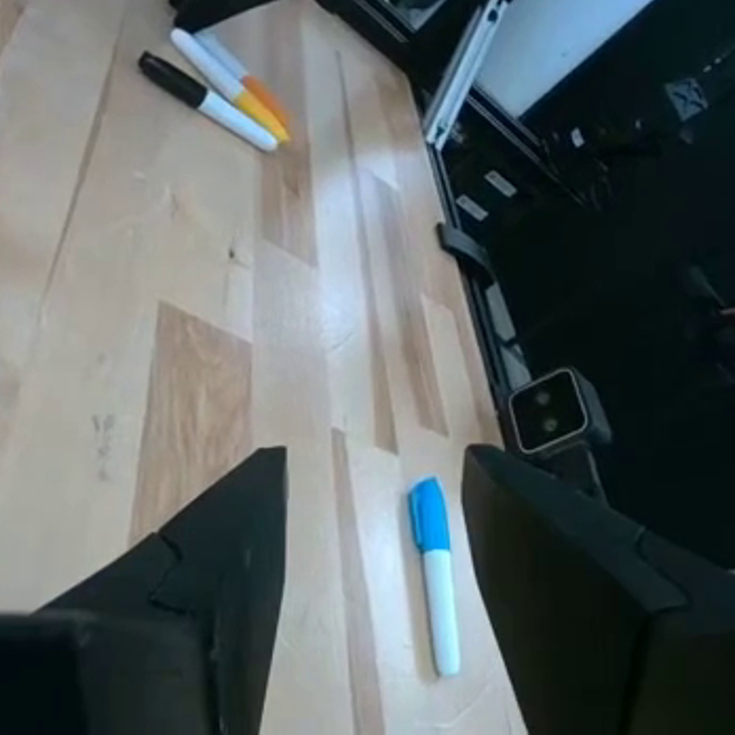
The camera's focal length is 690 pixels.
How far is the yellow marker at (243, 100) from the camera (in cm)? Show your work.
Actual size ≈ 8.9 cm
Edge pixels: (173, 31), (284, 141)
Size in the image = sqrt((284 - 173)^2 + (141 - 31)^2) = 156 px
Depth = focal length * actual size / size in the image = 690 * 8.9 / 156 = 39.4 cm
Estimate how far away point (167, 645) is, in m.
0.048
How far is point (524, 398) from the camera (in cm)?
41.0
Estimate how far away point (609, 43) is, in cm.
280.6
